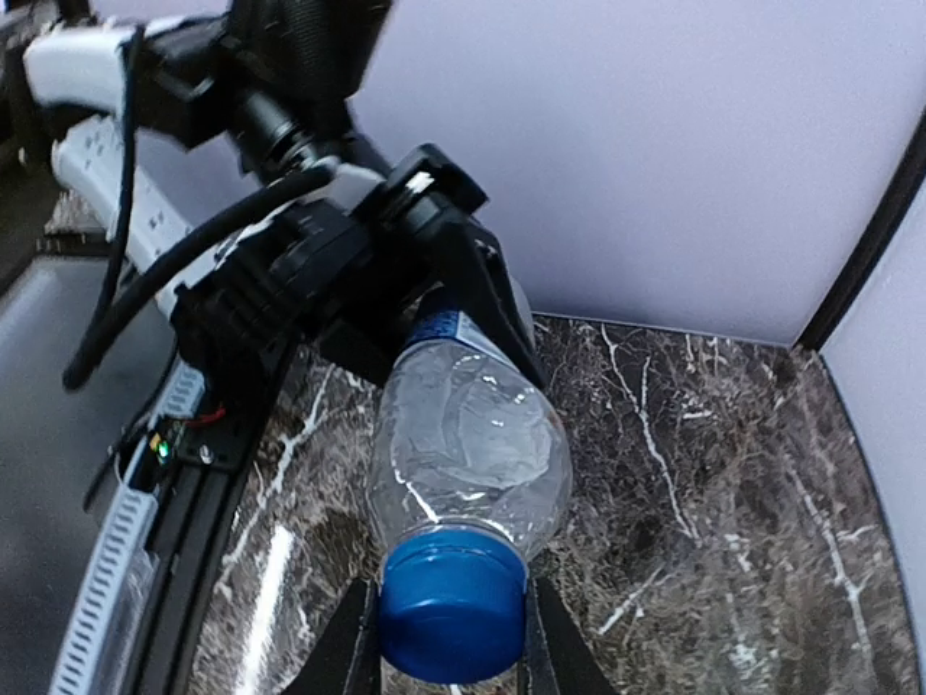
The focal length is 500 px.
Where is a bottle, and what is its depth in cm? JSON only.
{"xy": [470, 474], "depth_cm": 12.3}
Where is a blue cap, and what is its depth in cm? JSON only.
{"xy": [452, 604], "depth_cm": 8.4}
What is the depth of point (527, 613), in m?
0.084
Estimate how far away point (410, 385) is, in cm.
15.5
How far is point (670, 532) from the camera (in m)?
0.400
